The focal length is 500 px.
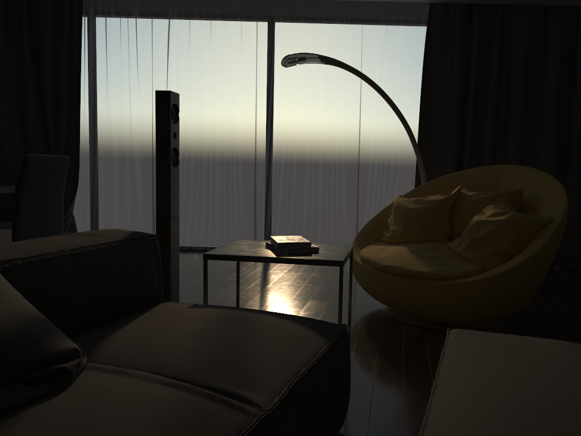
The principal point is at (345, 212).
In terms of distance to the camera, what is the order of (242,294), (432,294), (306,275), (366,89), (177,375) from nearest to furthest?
(177,375), (432,294), (242,294), (306,275), (366,89)

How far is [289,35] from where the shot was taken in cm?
521

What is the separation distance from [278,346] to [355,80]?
13.6 feet

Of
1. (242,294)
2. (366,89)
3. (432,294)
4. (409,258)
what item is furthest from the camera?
(366,89)

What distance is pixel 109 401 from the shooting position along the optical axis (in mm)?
1038

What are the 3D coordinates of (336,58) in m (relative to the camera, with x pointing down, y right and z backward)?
(-1.62, -0.09, -5.22)

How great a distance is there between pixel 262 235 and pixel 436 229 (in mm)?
2488

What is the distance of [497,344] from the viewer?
155 cm

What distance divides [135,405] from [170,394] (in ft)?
0.29

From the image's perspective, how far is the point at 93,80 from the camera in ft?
17.3

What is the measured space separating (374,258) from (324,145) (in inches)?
94.0

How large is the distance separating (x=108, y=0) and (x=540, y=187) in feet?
15.3

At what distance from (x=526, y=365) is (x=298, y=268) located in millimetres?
3440

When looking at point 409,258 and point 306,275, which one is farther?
point 306,275

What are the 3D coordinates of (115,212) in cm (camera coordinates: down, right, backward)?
(0, -247, -536)

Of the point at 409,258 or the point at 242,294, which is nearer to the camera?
the point at 409,258

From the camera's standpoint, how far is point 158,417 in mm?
1012

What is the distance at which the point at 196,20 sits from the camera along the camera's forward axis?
516cm

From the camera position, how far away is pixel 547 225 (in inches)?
111

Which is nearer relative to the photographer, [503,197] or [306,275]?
[503,197]

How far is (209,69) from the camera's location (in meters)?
5.26

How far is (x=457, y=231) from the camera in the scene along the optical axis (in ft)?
11.1

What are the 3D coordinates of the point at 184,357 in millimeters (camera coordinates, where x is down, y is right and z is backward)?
(378, -422, -1310)
